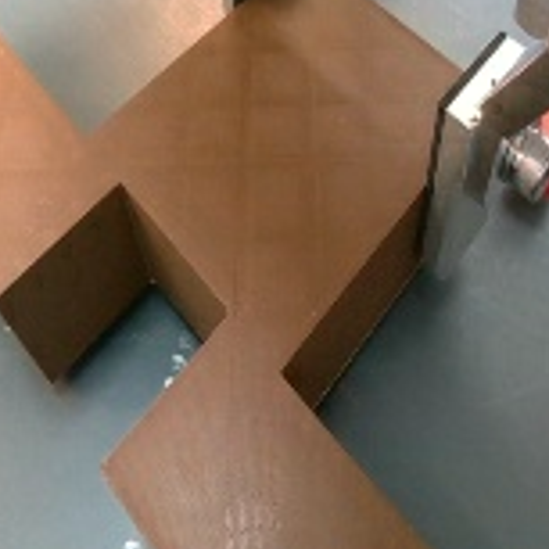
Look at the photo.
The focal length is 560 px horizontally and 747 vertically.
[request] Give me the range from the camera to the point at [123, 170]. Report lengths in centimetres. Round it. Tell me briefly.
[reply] 13 cm.
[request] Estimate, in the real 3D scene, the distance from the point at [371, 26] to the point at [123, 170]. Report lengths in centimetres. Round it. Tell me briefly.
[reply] Approximately 7 cm.
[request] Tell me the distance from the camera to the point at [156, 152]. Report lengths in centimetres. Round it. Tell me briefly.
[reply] The camera is 13 cm from the point at [156, 152].
